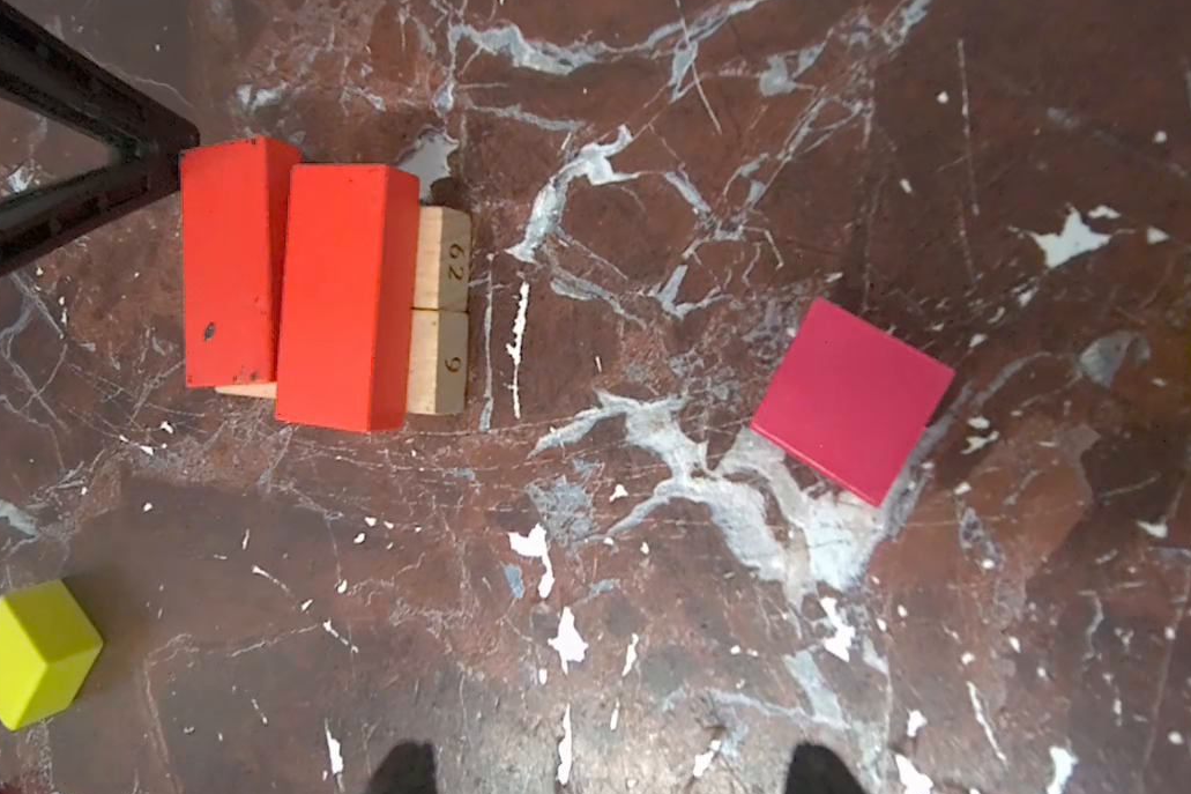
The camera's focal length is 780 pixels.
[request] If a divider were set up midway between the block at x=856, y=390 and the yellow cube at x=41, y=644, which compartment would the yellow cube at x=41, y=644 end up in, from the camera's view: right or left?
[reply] Left.
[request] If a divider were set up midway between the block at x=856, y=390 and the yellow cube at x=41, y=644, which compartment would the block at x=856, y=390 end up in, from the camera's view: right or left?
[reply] Right.
